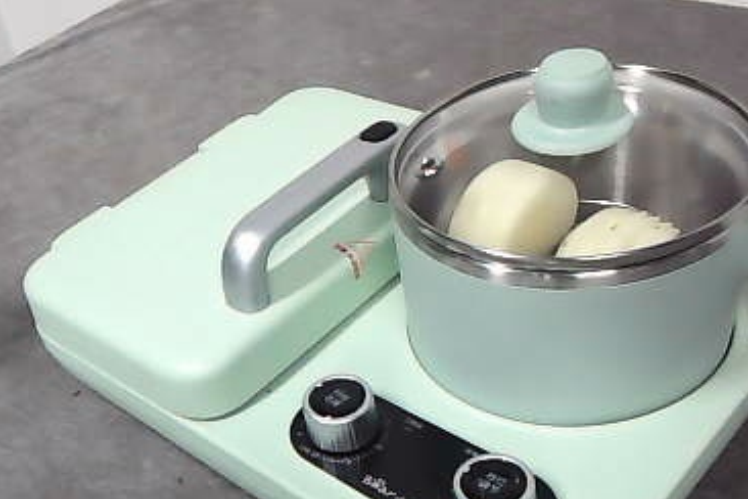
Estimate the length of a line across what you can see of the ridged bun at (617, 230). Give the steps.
Physical size ≈ 4.4 cm
Opposite edges: (564, 240), (669, 221)
Apparent size = √((669 − 564)² + (240 − 221)²) = 107 px
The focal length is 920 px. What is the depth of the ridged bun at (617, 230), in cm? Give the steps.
Distance from the camera = focal length × physical size / apparent size = 920 × 4.4 / 107 = 37.8 cm
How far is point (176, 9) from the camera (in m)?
0.998
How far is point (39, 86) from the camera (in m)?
0.910
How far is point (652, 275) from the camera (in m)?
0.354
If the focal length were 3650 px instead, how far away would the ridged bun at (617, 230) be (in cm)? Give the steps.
Distance from the camera = focal length × physical size / apparent size = 3650 × 4.4 / 107 = 150.1 cm
